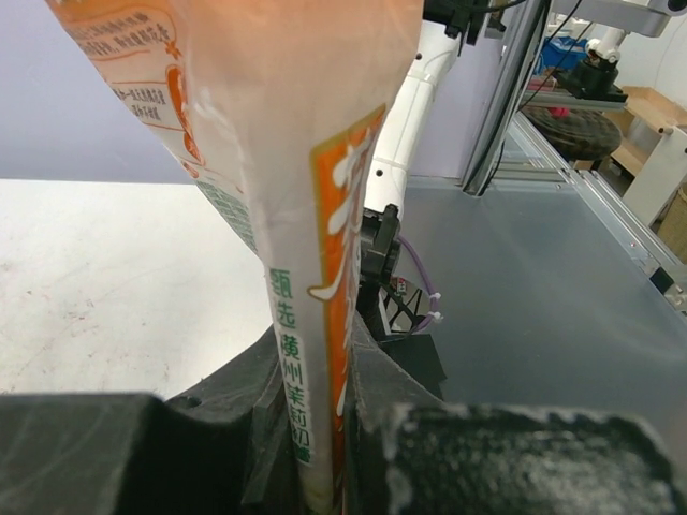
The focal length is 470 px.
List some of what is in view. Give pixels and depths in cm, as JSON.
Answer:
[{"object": "bottle", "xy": [318, 215], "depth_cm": 5.9}]

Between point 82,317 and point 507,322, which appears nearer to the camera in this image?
point 82,317

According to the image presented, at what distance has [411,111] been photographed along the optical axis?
0.456m

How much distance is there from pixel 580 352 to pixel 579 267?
172mm

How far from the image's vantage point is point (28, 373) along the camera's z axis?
0.443m

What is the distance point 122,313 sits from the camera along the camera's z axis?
0.511 metres

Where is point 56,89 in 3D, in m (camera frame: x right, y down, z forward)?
(-0.394, -0.231, 0.632)

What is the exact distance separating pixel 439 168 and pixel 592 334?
1.174 ft

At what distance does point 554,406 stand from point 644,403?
11.4cm

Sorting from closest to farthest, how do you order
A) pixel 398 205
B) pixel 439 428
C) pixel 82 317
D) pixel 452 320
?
1. pixel 439 428
2. pixel 398 205
3. pixel 82 317
4. pixel 452 320

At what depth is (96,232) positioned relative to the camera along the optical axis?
598 millimetres

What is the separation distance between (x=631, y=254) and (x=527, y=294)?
0.234 metres

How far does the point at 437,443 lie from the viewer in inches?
1.24

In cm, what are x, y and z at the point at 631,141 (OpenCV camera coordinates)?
(144.1, -58.2, 231.4)

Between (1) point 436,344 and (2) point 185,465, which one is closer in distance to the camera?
(2) point 185,465

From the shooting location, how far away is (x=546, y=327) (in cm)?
58.9

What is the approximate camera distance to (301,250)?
6.0 centimetres

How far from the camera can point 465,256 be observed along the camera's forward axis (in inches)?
26.39
